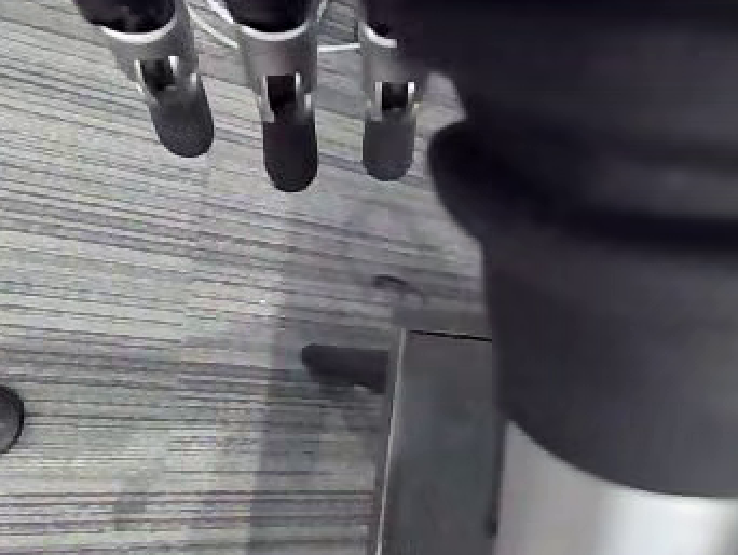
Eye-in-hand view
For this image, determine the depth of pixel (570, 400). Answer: Its depth is about 2.4 inches.
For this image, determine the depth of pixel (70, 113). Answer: Its depth is about 21.0 inches.
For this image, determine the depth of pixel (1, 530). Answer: Its depth is about 20.3 inches.
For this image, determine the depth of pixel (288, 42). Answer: Its depth is about 5.3 inches.
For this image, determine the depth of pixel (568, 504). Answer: Its depth is about 2.5 inches.
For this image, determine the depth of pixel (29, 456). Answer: Its depth is about 20.5 inches.
